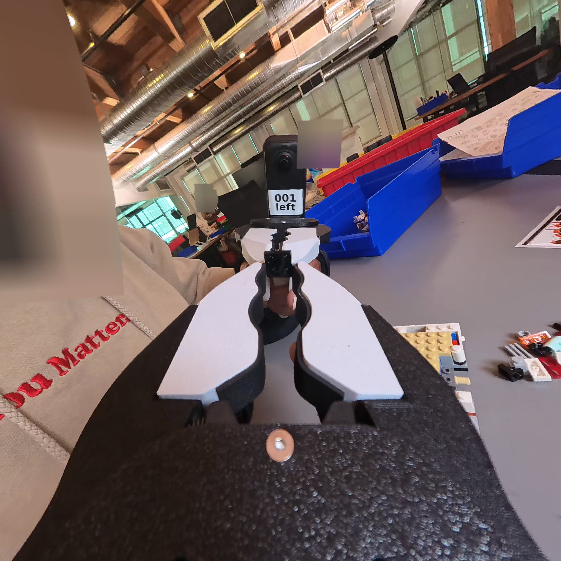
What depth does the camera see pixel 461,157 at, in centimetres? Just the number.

53.4

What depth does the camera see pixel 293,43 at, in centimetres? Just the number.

453.0

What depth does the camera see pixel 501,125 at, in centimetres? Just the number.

49.6

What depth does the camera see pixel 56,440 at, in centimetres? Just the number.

16.0

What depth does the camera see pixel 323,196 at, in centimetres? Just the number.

112.3

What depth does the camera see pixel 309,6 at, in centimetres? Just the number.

400.3

